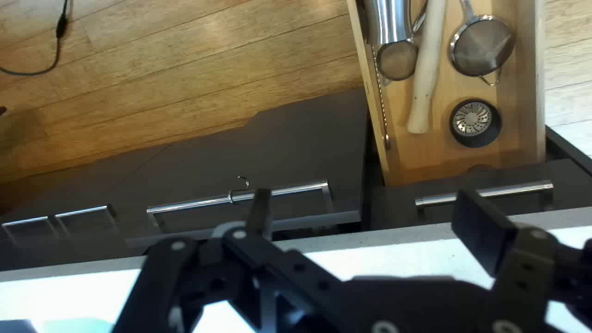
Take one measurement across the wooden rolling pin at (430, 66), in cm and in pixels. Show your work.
Real span ≈ 3.8 cm
Edges: (416, 64), (438, 68)
Apparent span = √((438 - 416)² + (68 - 64)²) = 22 px
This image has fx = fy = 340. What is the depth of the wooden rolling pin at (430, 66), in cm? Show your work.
Distance = focal length × real span / apparent span = 340 × 3.8 / 22 = 58.7 cm
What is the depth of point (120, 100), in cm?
122.9
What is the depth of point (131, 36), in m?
1.116
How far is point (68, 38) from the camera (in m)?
1.169
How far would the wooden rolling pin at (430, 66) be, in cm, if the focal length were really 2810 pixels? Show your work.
Distance = focal length × real span / apparent span = 2810 × 3.8 / 22 = 485.4 cm
